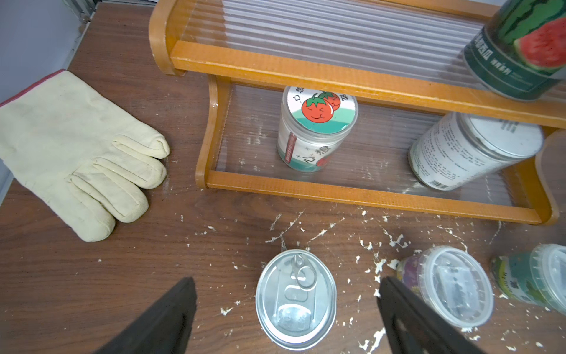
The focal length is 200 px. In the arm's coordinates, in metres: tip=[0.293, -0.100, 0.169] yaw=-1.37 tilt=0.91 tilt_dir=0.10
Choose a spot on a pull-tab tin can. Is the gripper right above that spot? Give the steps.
Pull-tab tin can: at (296, 298)
Spot straight below the gripper: (271, 280)
Error right in the picture: about 0.023 m
Error up in the picture: about -0.015 m
Picture right, in the arm's axes = (cos(yaw), sin(yaw)) = (cos(-1.37), sin(-1.37)) = (0.199, -0.980)
Picture up, in the arm's axes = (-sin(yaw), cos(yaw)) = (0.980, 0.199)
Move = error right * picture right + error up * picture up = 0.023 * (0.199, -0.980) + (-0.015) * (0.980, 0.199) = (-0.010, -0.026) m
New position = tip + move = (0.293, -0.100) + (-0.010, -0.026) = (0.283, -0.126) m
Distance to move = sqrt((-0.010)^2 + (-0.026)^2) = 0.028 m
Lined up (within 0.02 m)? 0.028 >= 0.02, so no
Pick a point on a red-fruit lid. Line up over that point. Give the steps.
Red-fruit lid: at (316, 128)
Spot straight below the gripper: (271, 280)
Error right in the picture: about 0.040 m
Error up in the picture: about 0.130 m
Picture right, in the arm's axes = (cos(yaw), sin(yaw)) = (cos(-1.37), sin(-1.37)) = (0.199, -0.980)
Picture up, in the arm's axes = (-sin(yaw), cos(yaw)) = (0.980, 0.199)
Move = error right * picture right + error up * picture up = 0.040 * (0.199, -0.980) + 0.130 * (0.980, 0.199) = (0.135, -0.013) m
New position = tip + move = (0.293, -0.100) + (0.135, -0.013) = (0.428, -0.113) m
Distance to move = sqrt(0.135^2 + (-0.013)^2) = 0.136 m
Lined up before the move (within 0.02 m)? 0.136 >= 0.02, so no
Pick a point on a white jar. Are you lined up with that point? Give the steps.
White jar: at (471, 150)
Spot straight below the gripper: (271, 280)
Error right in the picture: about 0.214 m
Error up in the picture: about 0.119 m
Picture right, in the arm's axes = (cos(yaw), sin(yaw)) = (cos(-1.37), sin(-1.37)) = (0.199, -0.980)
Picture up, in the arm's axes = (-sin(yaw), cos(yaw)) = (0.980, 0.199)
Move = error right * picture right + error up * picture up = 0.214 * (0.199, -0.980) + 0.119 * (0.980, 0.199) = (0.159, -0.186) m
New position = tip + move = (0.293, -0.100) + (0.159, -0.186) = (0.452, -0.286) m
Distance to move = sqrt(0.159^2 + (-0.186)^2) = 0.245 m
Lined up (within 0.02 m)? 0.245 >= 0.02, so no
